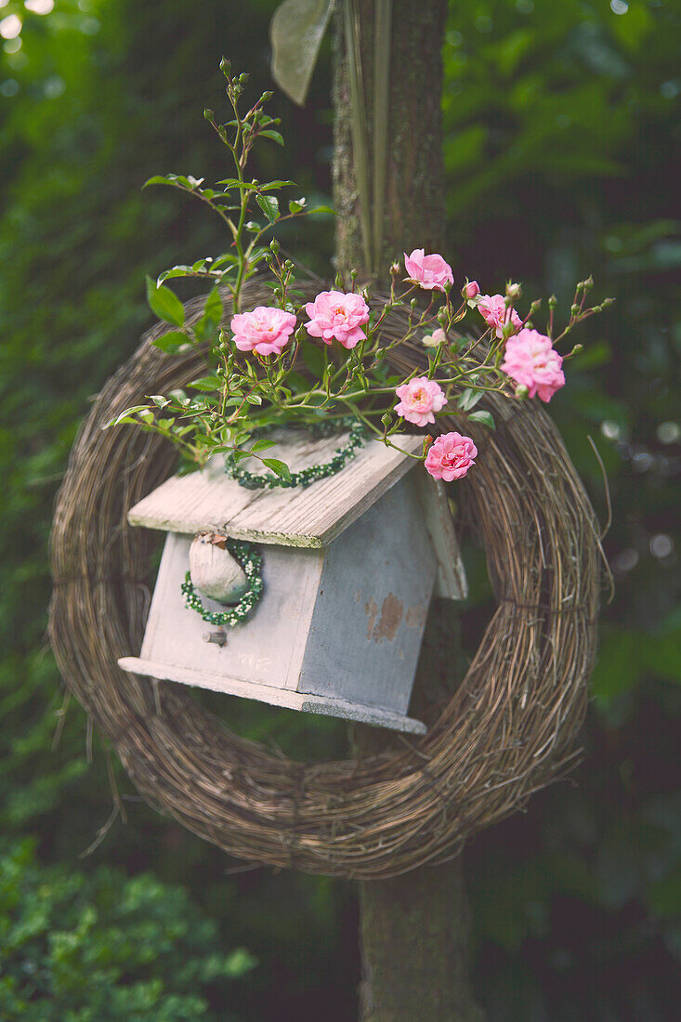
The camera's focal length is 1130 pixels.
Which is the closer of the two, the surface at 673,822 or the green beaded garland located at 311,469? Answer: green beaded garland located at 311,469
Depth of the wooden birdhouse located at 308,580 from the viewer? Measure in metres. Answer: 0.811
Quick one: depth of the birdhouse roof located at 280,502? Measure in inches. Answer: 32.2
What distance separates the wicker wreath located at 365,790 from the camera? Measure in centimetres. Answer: 89.7
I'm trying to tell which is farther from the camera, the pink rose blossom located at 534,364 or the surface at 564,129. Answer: surface at 564,129
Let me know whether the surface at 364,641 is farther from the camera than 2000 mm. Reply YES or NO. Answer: NO
